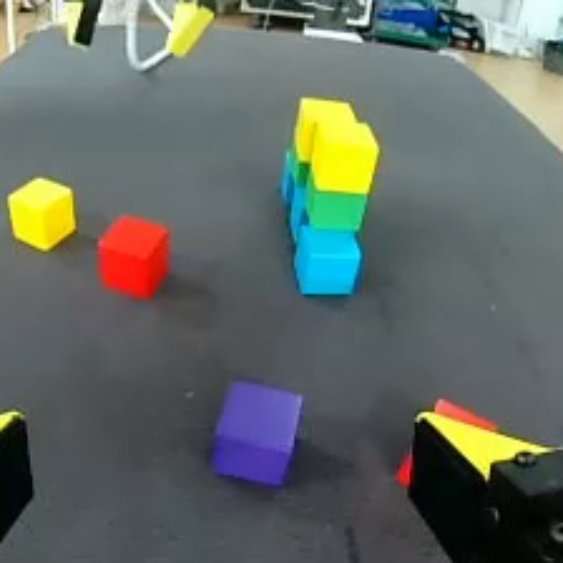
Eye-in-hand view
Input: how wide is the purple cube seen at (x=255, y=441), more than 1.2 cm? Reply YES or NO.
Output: YES
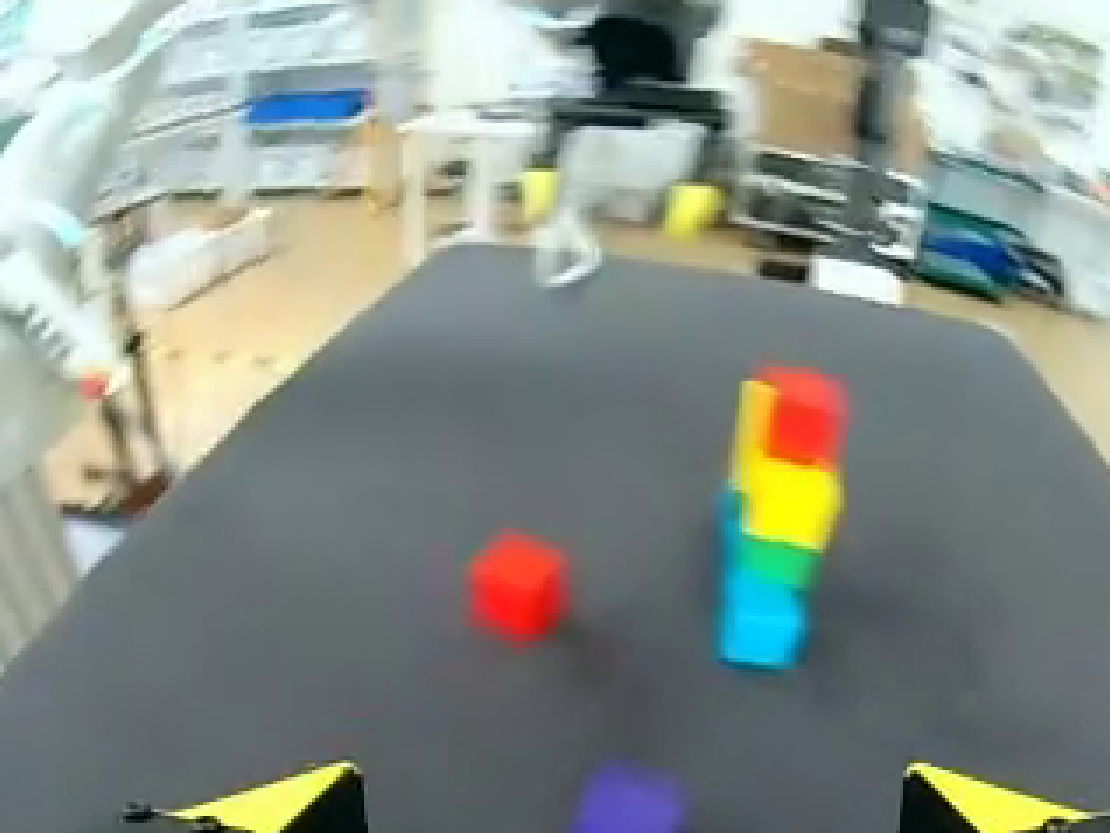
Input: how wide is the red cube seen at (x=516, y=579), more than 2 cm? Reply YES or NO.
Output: YES
